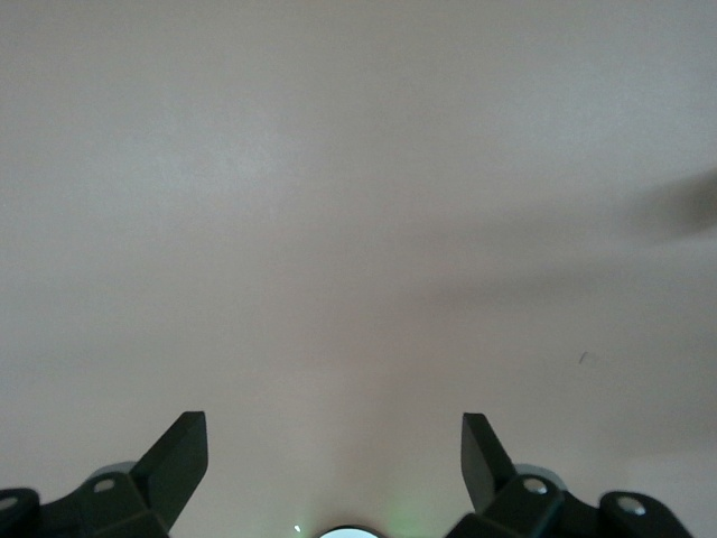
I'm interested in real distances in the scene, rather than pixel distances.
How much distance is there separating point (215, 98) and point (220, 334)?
32.2 cm

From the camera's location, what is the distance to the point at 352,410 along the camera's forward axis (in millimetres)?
657

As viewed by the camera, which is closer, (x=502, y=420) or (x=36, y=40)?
(x=36, y=40)

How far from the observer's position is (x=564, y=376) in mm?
646

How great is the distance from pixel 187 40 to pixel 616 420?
80.9 cm

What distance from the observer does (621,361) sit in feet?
2.101

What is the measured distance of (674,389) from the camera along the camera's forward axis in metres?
0.651

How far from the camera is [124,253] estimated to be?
0.600 meters

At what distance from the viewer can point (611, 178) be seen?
0.577 m

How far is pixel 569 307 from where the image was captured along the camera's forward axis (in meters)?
0.621

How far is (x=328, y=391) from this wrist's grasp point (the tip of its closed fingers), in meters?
0.500

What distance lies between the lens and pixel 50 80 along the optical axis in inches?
21.50

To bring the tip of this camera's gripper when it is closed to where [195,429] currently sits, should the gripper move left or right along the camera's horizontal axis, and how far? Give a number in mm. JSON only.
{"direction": "left", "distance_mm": 44}

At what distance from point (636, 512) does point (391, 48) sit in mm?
556

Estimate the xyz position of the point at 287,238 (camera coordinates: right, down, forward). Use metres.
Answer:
(-0.102, -0.049, 0.596)

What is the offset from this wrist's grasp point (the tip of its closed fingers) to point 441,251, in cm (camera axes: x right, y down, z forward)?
(12.1, -9.3, 43.7)

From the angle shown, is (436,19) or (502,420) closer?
(436,19)

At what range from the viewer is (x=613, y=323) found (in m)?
0.626

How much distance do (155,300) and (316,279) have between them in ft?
0.762

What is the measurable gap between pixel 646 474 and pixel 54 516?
830 mm

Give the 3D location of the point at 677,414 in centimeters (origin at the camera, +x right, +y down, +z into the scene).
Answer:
(48.4, 21.6, 66.1)

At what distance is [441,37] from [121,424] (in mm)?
714

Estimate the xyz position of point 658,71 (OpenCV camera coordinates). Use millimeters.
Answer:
(375, -256, 545)

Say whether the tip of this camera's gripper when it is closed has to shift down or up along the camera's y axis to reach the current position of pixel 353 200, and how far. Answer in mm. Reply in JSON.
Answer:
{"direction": "up", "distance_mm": 161}
